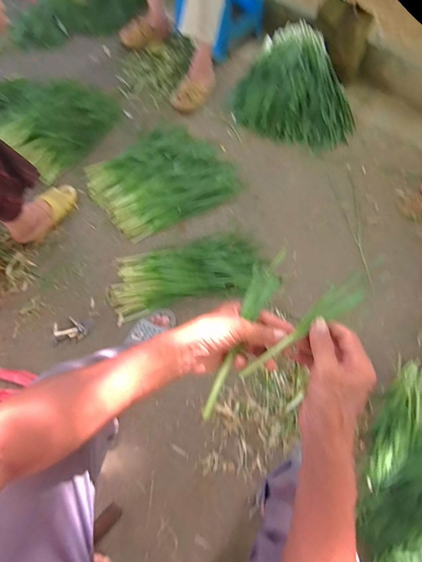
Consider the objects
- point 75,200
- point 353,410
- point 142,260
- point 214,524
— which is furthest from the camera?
point 75,200

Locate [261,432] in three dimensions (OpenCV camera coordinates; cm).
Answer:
(13.2, 40.2, 81.7)

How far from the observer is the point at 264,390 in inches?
33.78

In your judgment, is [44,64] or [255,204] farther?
[44,64]

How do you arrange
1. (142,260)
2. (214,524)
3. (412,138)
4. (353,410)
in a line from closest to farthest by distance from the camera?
(353,410) → (214,524) → (142,260) → (412,138)

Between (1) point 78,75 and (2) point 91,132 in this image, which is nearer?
(2) point 91,132

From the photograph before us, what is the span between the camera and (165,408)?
829mm

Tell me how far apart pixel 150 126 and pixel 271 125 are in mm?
476

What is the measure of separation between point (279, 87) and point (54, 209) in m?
0.948

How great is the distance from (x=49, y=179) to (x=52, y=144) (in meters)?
0.127

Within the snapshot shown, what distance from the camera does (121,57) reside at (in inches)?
54.33

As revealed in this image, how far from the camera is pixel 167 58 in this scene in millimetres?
1396

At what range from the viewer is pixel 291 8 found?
1.320 metres

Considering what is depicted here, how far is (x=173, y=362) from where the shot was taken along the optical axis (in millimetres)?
358

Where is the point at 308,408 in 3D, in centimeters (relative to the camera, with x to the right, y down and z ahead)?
(10.5, 13.9, 33.5)

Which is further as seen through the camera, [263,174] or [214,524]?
[263,174]

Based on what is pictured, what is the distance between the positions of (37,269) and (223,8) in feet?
3.725

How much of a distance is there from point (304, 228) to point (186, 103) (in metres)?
0.688

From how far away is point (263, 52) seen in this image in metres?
1.297

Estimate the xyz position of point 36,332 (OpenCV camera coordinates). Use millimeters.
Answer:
(-505, 149, 892)

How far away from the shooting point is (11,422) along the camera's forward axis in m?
0.313

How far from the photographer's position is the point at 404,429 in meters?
0.795

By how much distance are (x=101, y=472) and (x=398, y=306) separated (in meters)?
0.974
